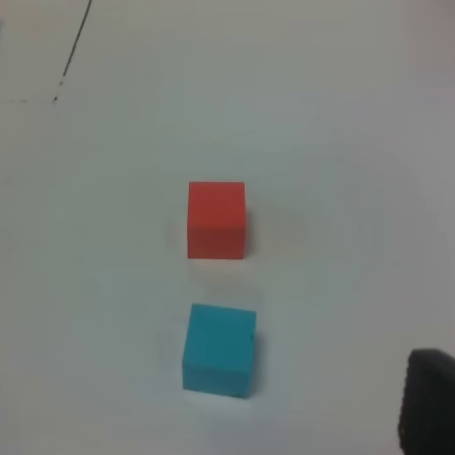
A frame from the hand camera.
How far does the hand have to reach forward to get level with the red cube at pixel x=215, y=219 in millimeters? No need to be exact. 270
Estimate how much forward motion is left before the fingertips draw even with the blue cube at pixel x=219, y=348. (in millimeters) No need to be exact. 189
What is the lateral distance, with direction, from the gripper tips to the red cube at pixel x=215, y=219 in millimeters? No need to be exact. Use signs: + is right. 32
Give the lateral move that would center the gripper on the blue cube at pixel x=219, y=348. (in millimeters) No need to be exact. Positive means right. 29
